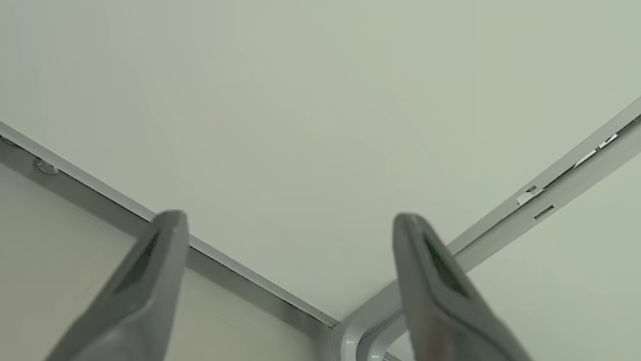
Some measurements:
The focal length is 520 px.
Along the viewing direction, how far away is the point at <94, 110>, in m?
0.68 meters
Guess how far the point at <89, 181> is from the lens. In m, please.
0.74 meters
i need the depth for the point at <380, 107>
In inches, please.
29 inches
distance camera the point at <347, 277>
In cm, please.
90 centimeters
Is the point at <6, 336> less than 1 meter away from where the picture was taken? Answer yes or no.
yes
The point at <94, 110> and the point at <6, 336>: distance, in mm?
308 millimeters
